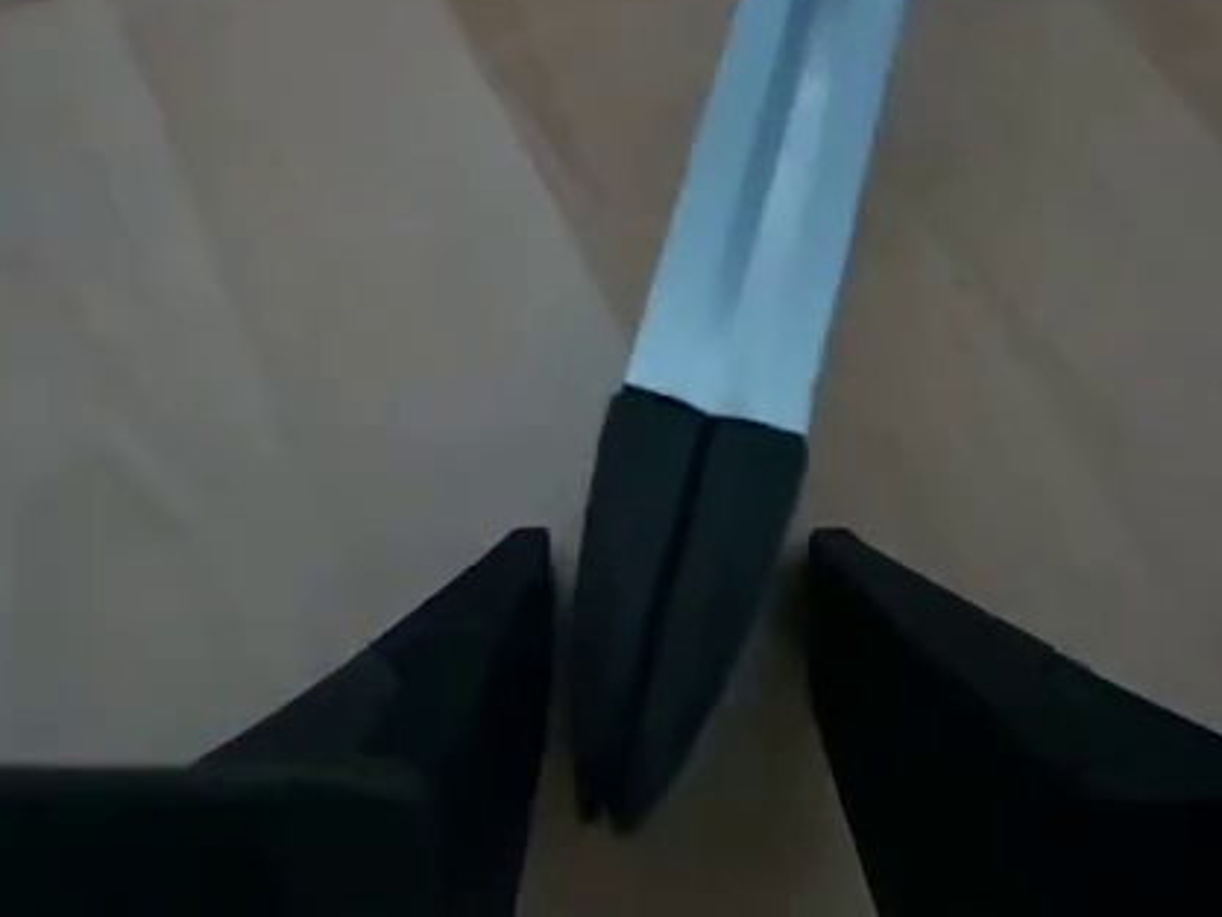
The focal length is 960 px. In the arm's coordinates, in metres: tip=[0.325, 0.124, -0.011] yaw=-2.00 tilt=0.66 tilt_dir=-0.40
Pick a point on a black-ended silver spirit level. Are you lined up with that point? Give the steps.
Black-ended silver spirit level: pixel (737, 303)
Going straight down, the gripper lands at: (676, 558)
Gap right in the picture ≈ 0.004 m
Gap up in the picture ≈ 0.020 m
Picture right, in the arm's axes = (cos(yaw), sin(yaw)) = (cos(-2.00), sin(-2.00)) = (-0.416, -0.909)
Picture up, in the arm's axes = (-sin(yaw), cos(yaw)) = (0.909, -0.416)
Move = gap right · picture right + gap up · picture up = 0.004 · (-0.416, -0.909) + 0.020 · (0.909, -0.416) = (0.017, -0.012) m
New position = tip + move = (0.325, 0.124) + (0.017, -0.012) = (0.342, 0.112) m
Distance to move = √(0.017² + (-0.012)²) = 0.021 m
Lined up (within 0.02 m)? 0.021 ≥ 0.02, so no
